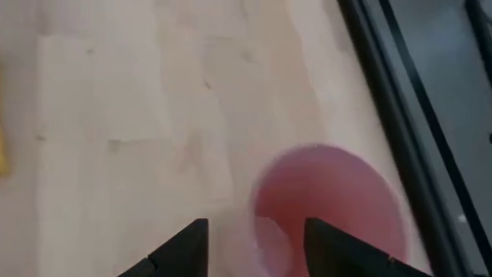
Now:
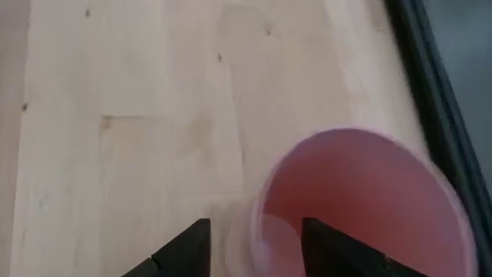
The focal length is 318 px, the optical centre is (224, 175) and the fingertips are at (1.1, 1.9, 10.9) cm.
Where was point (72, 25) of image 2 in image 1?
[77, 63]
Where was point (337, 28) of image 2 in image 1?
[308, 51]
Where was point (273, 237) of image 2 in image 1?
[265, 236]
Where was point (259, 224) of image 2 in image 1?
[251, 225]
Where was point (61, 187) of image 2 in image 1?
[77, 203]
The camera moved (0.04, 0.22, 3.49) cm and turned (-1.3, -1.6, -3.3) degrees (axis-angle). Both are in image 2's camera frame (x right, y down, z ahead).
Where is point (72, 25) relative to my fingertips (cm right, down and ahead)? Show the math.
Match in image 1: (77, 63)
Lens distortion: small
Without the rotation = (77, 63) rotated by (1.3, 1.6, 3.3) degrees = (93, 48)
Disparity in y = 48 - 25 = 23 px
Pixels from centre = 48 - 175 = -127 px
Depth = (focal length * move down - pixels from centre * move ahead) / disparity = (318 * 0.22 - (-127) * 3.49) / 23 = (69.96 - (-443.23)) / 23 = 513.19 / 23 = 22.3 cm
Right of the camera: about -10.8 cm
Down from the camera: about -10.6 cm
Offset = (right, down, depth) - fingertips = (-10.8, -10.6, 22.3) - (1.1, 1.9, 10.9) = (-11.9, -12.5, 11.4) cm
If I closed now, would that point be between the fingertips? no
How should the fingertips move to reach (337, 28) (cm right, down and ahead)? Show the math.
Match in image 1: (308, 51)
Lens distortion: small
Without the rotation = (308, 51) rotated by (1.3, 1.6, 3.3) degrees = (326, 47)
Disparity in y = 47 - 28 = 19 px
Pixels from centre = 47 - 175 = -128 px
Depth = (focal length * move down - pixels from centre * move ahead) / disparity = (318 * 0.22 - (-128) * 3.49) / 19 = (69.96 - (-446.72)) / 19 = 516.68 / 19 = 27.2 cm
Right of the camera = (x - centre x) * depth / focal length = (337 - 224) * 27.2 / 318 = 9.7 cm
Down from the camera = (y - centre y) * depth / focal length = (28 - 175) * 27.2 / 318 = -12.6 cm
Offset = (right, down, depth) - fingertips = (9.7, -12.6, 27.2) - (1.1, 1.9, 10.9) = (8.6, -14.5, 16.3) cm
If I closed now, would that point be between the fingertips? no
